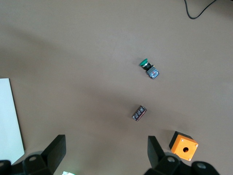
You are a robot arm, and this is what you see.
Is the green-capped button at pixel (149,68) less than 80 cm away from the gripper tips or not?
Yes
